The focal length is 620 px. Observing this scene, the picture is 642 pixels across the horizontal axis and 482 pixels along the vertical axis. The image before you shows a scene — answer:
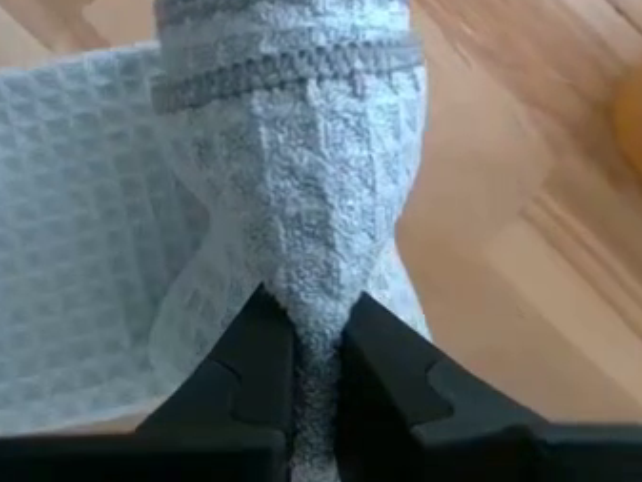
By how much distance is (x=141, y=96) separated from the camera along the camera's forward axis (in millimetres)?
157

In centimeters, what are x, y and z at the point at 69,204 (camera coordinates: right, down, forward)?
(-6.6, -0.9, 15.6)

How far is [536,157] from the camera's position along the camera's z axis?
0.196m

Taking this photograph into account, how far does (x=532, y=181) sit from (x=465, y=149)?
0.023 metres

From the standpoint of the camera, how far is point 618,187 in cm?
20.1

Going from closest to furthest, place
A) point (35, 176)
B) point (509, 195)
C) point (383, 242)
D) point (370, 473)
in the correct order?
point (370, 473) → point (383, 242) → point (35, 176) → point (509, 195)

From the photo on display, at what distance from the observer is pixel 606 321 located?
0.657 ft

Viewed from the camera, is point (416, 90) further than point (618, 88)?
No

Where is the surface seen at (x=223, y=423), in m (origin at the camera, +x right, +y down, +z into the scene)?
(-0.010, 0.018, 0.061)

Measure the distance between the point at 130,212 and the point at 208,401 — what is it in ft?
0.341

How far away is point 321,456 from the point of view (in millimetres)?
91

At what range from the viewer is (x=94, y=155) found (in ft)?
0.514

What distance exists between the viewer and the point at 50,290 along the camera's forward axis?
0.517 feet

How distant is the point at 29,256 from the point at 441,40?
13.5 cm

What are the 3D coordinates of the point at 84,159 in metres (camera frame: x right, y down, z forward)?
(-0.062, -0.022, 0.156)

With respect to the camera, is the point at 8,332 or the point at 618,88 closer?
the point at 8,332

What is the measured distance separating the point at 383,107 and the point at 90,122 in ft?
0.310

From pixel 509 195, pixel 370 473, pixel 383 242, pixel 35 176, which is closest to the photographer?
pixel 370 473

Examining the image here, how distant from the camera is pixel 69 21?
0.562 feet

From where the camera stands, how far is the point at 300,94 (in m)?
0.089

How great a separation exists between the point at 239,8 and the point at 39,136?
88mm

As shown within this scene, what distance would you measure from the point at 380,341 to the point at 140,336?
0.100m

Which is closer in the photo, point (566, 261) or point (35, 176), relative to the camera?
point (35, 176)
